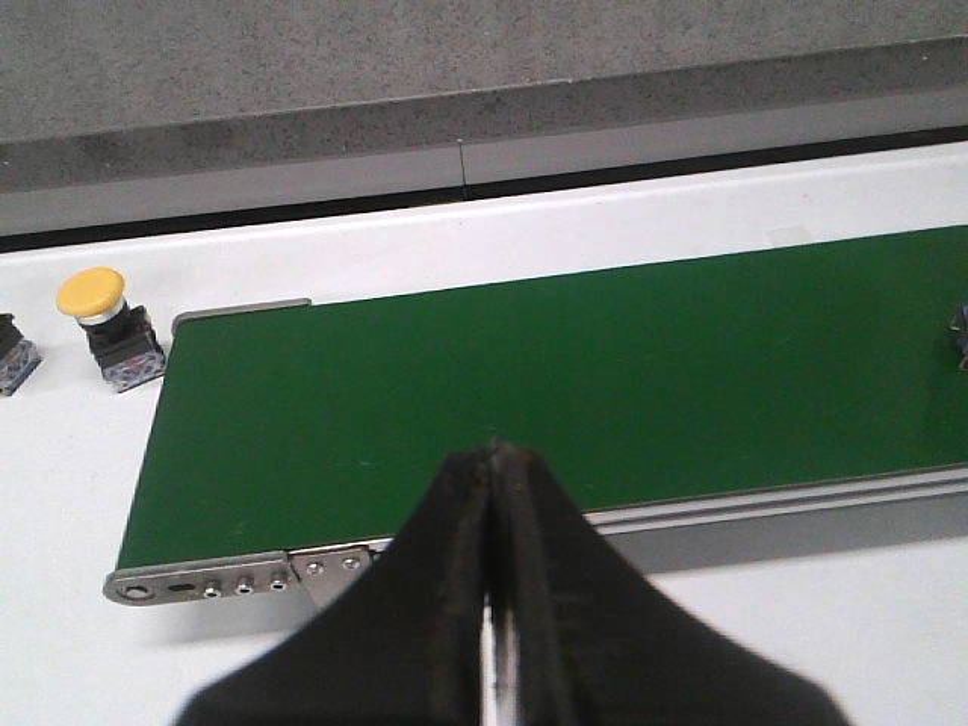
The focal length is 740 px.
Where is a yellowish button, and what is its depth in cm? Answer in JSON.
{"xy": [93, 294], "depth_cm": 43.3}
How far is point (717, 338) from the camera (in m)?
0.383
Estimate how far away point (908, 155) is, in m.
0.581
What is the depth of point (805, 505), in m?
0.331
